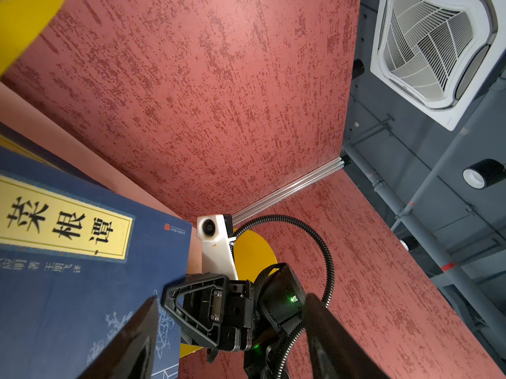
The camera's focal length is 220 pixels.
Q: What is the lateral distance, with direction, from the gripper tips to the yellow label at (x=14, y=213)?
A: 11.6 cm to the left
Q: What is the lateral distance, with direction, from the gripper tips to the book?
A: 10.7 cm to the left
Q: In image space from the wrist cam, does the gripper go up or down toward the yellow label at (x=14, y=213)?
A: up
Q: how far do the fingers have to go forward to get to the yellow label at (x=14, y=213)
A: roughly 4.1 cm
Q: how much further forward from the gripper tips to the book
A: roughly 3.7 cm
